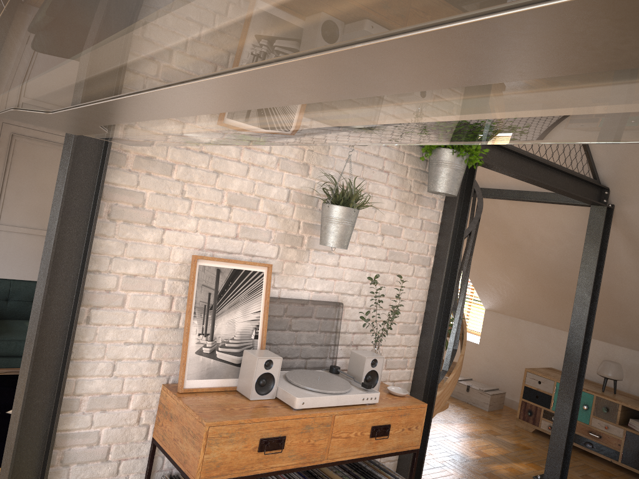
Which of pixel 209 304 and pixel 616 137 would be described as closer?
pixel 616 137

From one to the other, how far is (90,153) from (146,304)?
2.22 ft

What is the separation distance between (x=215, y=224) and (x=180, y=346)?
563mm

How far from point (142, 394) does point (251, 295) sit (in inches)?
24.7

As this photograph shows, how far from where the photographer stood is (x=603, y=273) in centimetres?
530

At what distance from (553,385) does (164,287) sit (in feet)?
15.9

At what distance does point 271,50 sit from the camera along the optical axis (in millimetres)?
226

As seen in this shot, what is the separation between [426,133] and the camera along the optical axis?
13.3 inches

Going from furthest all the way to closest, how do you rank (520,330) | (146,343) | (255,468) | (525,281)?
(520,330) > (525,281) > (146,343) > (255,468)

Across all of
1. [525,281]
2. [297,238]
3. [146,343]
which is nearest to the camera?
[146,343]

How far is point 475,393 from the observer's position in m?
6.55

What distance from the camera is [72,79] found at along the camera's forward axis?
0.37 metres

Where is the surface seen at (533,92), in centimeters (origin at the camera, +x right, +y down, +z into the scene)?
(8, -5, 22)

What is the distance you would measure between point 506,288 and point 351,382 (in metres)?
4.35

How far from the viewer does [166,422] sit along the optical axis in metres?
2.31

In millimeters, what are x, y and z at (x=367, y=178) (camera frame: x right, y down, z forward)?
(263, -209, 3046)

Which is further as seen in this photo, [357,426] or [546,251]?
[546,251]

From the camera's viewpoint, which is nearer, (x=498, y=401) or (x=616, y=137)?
(x=616, y=137)

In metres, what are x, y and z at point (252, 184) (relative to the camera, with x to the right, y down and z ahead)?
(-0.32, -0.15, 2.61)

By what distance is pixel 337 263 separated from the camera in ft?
9.77

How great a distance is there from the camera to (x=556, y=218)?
17.1 ft

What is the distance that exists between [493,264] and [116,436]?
5.01 meters

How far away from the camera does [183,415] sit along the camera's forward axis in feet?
7.24
